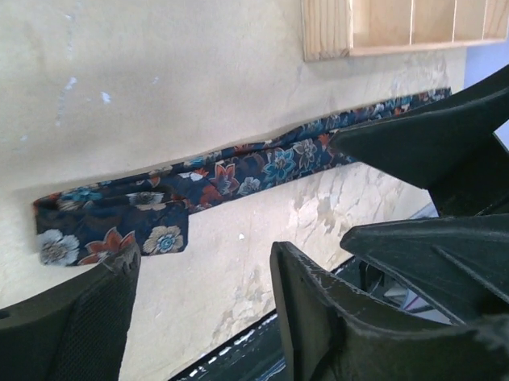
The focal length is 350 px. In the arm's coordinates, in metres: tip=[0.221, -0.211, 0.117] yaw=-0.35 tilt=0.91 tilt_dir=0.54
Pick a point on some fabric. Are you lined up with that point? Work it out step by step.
Fabric: at (112, 213)
Spot straight below the gripper: (140, 217)
Offset right in the image ≈ -0.015 m
Offset up in the image ≈ 0.003 m
Image right, in the arm's axes = (cos(yaw), sin(yaw)) = (cos(-0.35), sin(-0.35)) = (0.939, -0.343)
Image up, in the arm's axes = (-sin(yaw), cos(yaw)) = (0.343, 0.939)
Move = offset right * image right + offset up * image up = -0.015 * (0.939, -0.343) + 0.003 * (0.343, 0.939) = (-0.013, 0.008) m
Target = tip + move = (0.221, -0.211) + (-0.013, 0.008) = (0.208, -0.203) m
Length of the move = sqrt((-0.013)^2 + 0.008^2) = 0.015 m
Lined up (within 0.02 m)? 0.015 < 0.02, so yes
